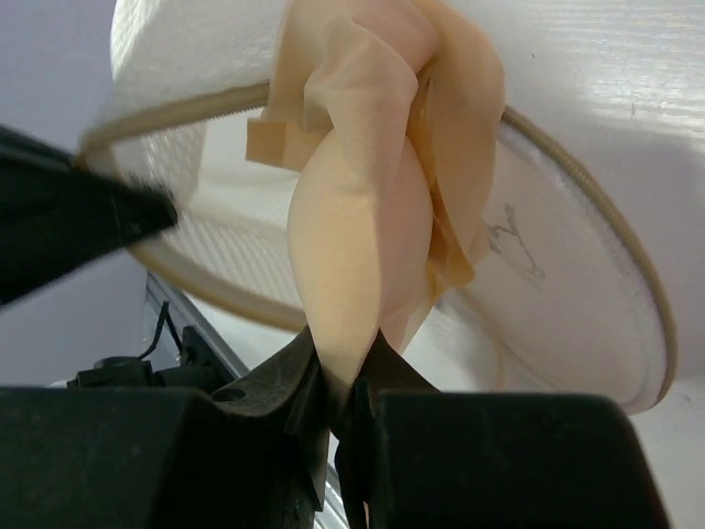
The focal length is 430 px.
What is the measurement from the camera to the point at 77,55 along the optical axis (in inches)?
22.13

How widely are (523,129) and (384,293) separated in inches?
6.29

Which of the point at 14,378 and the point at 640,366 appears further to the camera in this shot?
the point at 14,378

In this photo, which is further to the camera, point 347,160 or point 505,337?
point 505,337

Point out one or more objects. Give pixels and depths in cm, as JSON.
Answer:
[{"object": "bra", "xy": [353, 243], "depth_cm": 8.8}]

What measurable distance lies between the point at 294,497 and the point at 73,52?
68.7cm

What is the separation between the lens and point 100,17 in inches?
22.15

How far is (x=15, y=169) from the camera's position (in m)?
0.13

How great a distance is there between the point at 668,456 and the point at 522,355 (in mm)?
71

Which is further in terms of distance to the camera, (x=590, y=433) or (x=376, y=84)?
(x=376, y=84)

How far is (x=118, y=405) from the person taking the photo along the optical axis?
3.3cm

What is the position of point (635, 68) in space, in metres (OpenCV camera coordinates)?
(0.114, -0.080, 0.178)

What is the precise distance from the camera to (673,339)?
17.1 centimetres

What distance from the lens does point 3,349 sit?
2.075 ft

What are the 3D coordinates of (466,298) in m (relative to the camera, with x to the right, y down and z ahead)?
(0.060, 0.020, 0.247)

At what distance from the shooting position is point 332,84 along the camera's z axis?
0.302ft

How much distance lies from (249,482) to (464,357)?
21.9cm

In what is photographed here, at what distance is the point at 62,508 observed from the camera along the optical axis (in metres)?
0.03
